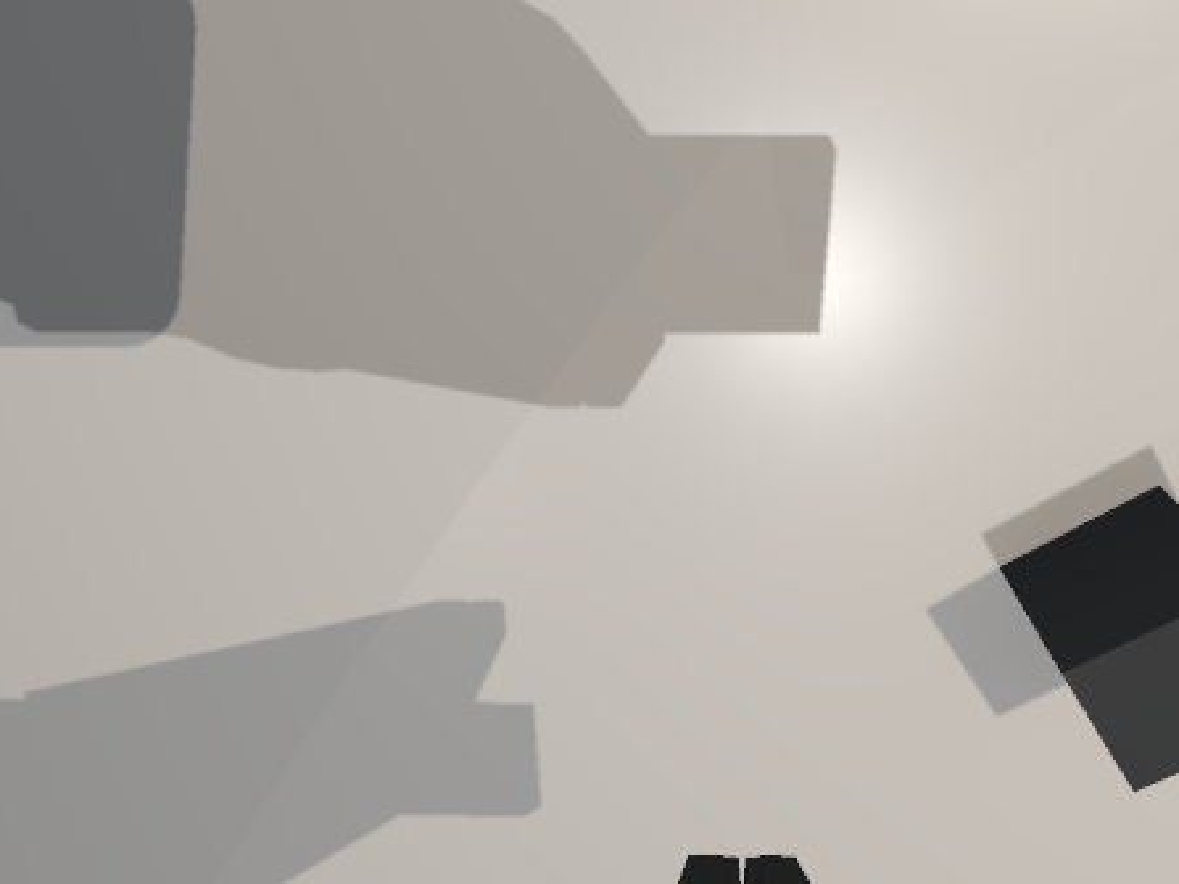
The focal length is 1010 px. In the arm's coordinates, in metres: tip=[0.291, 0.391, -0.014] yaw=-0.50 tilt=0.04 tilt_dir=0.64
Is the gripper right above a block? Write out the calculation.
Block: pixel (1159, 637)
Where the gripper would land: (695, 500)
Offset right in the picture ≈ 0.064 m
Offset up in the picture ≈ -0.006 m
Picture right, in the arm's axes = (cos(yaw), sin(yaw)) = (cos(-0.50), sin(-0.50)) = (0.878, -0.479)
Picture up, in the arm's axes = (-sin(yaw), cos(yaw)) = (0.479, 0.878)
Move = offset right × picture right + offset up × picture up = 0.064 × (0.878, -0.479) + (-0.006) × (0.479, 0.878) = (0.053, -0.036) m
Goal = tip + move = (0.291, 0.391) + (0.053, -0.036) = (0.344, 0.355) m
Distance to move = √(0.053² + (-0.036)²) = 0.064 m
Lined up (within 0.02 m)? 0.064 ≥ 0.02, so no
